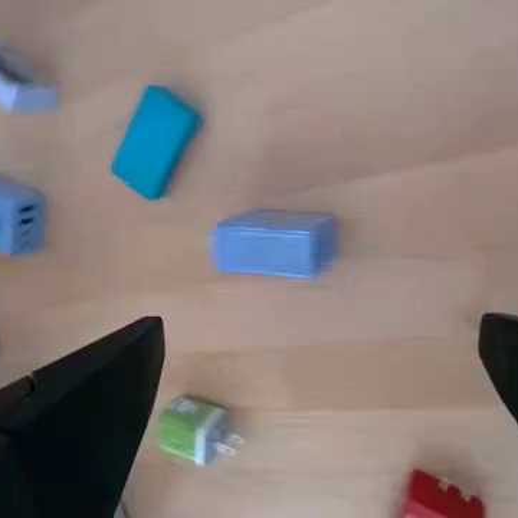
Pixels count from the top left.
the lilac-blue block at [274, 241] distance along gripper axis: 12.7 cm.
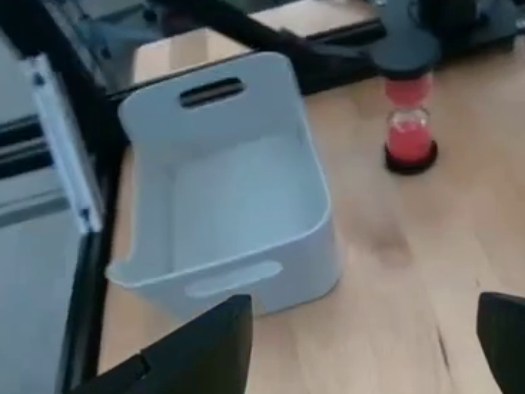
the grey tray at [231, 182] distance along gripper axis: 29.6 cm.
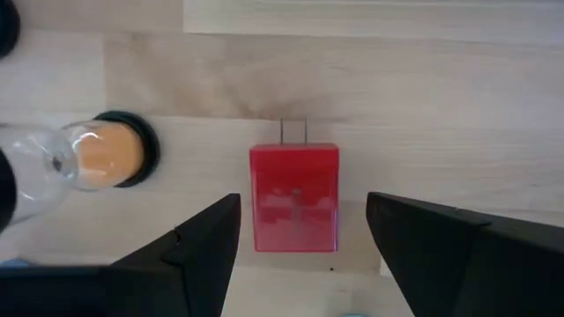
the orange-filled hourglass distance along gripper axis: 3.9 cm.
